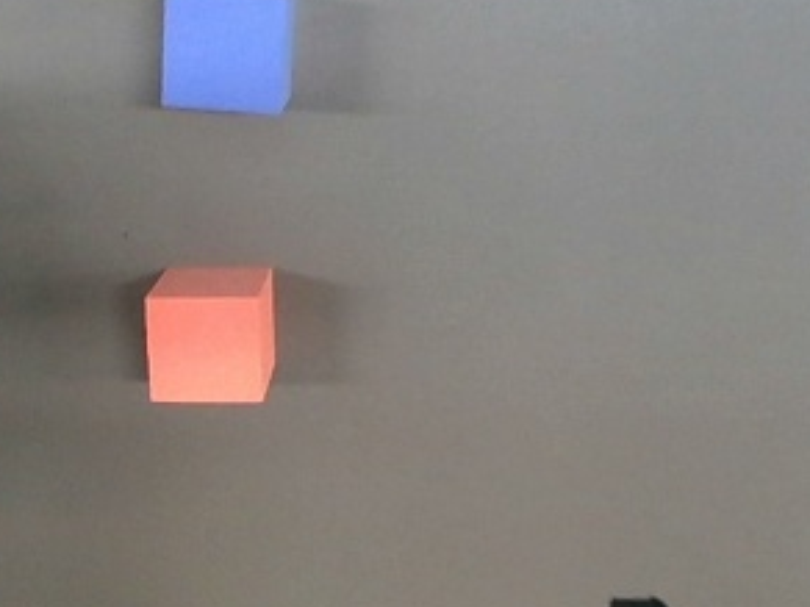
Quick one: depth of the blue block @ (226, 37)? No need to be exact. Answer in a sentence.
I'd estimate 54 centimetres.

Depth of the orange block @ (212, 336) from the viewer? No need to be exact. Answer in a sentence.
The orange block @ (212, 336) sits about 58 centimetres away.

how wide would u say the orange block @ (212, 336) is
No need to be exact. Tell me briefly.
Probably around 7 centimetres.

